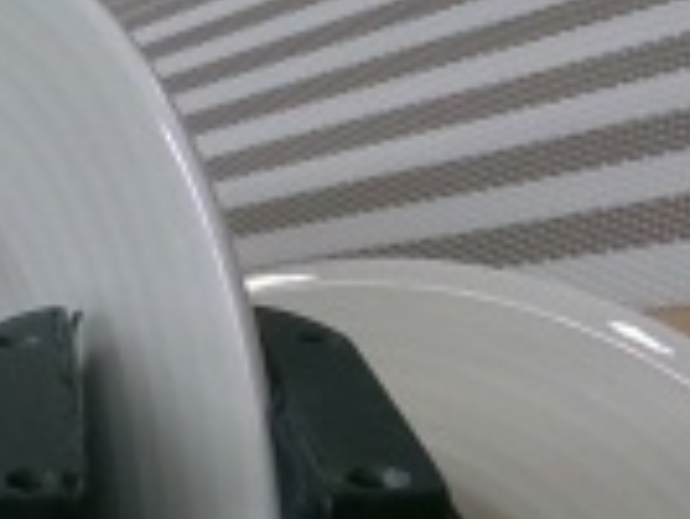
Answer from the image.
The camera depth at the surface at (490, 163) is 26.0 cm.
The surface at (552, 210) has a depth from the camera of 24.2 cm.
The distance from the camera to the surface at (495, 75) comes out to 28.0 cm.
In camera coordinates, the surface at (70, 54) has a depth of 11.4 cm.
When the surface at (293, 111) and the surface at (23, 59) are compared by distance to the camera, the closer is the surface at (23, 59).
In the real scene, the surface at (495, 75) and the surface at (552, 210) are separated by 5.0 cm, point to point.
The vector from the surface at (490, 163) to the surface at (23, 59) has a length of 14.9 cm.
